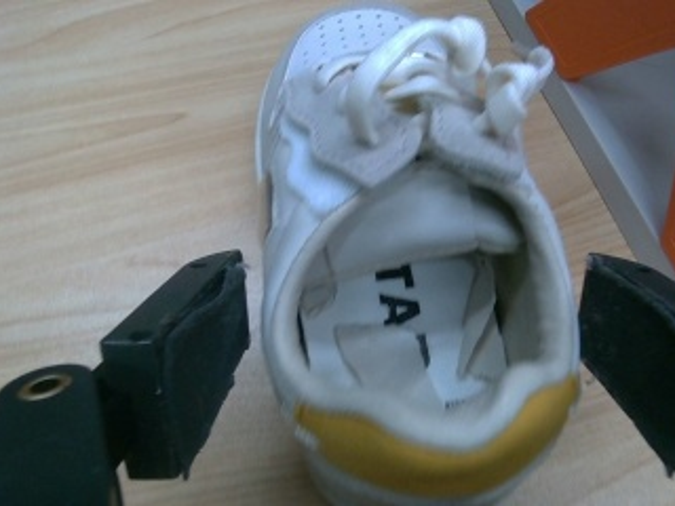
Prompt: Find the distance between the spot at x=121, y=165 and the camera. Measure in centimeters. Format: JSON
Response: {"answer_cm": 17.0}

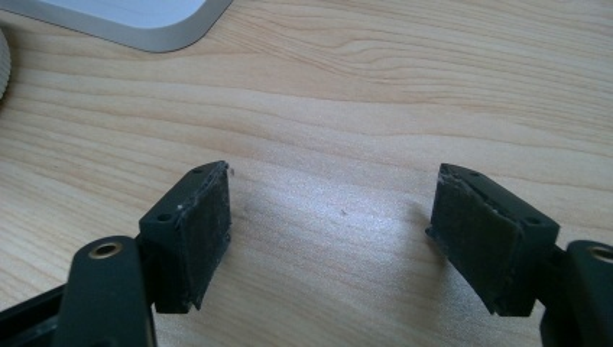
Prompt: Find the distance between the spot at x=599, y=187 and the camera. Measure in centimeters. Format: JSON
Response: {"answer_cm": 11.3}

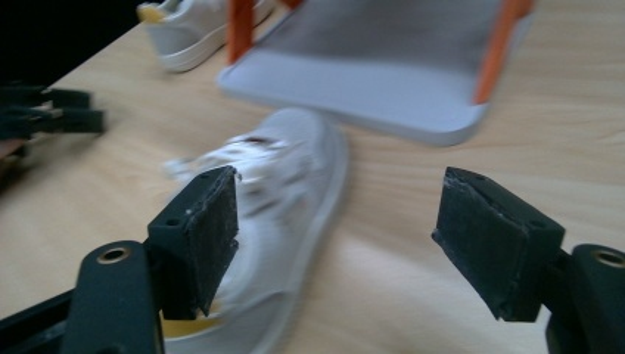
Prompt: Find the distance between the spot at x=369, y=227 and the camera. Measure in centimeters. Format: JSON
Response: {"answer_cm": 18.0}

